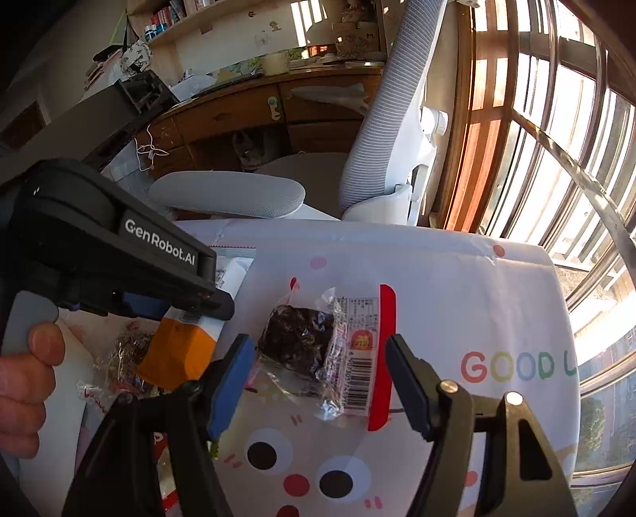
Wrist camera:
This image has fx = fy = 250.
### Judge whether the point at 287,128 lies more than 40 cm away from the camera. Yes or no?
yes

